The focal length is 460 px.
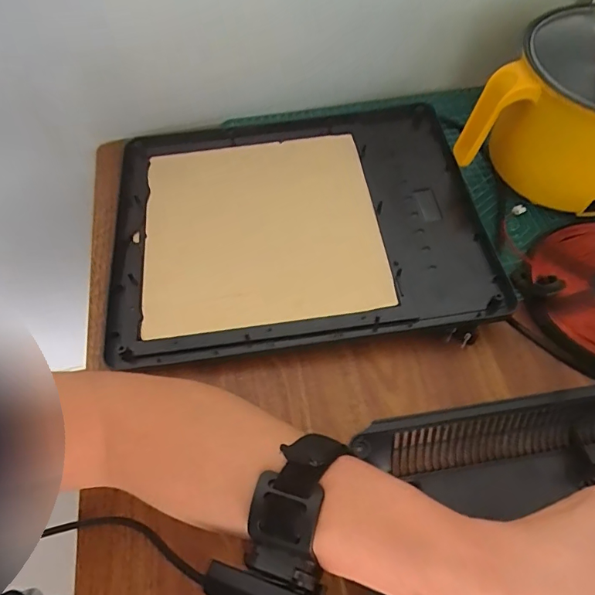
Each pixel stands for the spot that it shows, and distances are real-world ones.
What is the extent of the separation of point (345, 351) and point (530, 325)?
0.168 m

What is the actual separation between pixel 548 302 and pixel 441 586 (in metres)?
0.287

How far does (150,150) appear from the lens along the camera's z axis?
524 millimetres

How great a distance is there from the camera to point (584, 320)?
1.315ft

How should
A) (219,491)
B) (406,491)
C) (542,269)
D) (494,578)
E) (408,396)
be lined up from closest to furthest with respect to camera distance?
(494,578), (406,491), (219,491), (408,396), (542,269)

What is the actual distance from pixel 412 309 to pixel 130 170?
0.334 meters

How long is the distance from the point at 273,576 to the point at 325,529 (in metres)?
0.040

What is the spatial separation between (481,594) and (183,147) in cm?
49.0

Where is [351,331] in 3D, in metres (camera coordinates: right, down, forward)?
(0.046, 0.028, 0.385)

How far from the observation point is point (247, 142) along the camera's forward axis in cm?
52.1

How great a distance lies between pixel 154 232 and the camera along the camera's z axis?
470mm

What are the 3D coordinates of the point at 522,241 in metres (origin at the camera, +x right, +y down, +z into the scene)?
(0.225, -0.056, 0.454)

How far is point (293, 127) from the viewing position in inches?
20.94

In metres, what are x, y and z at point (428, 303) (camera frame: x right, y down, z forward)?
(0.113, 0.005, 0.393)

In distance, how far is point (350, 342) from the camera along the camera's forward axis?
0.382 meters

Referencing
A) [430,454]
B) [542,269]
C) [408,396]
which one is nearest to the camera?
[430,454]

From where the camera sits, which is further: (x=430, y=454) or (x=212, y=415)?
(x=430, y=454)

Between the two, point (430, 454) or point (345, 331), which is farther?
point (345, 331)

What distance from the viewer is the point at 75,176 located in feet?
1.921

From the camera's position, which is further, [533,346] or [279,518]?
[533,346]

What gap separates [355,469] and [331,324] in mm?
163

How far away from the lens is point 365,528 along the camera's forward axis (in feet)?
0.714

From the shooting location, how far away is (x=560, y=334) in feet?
1.311
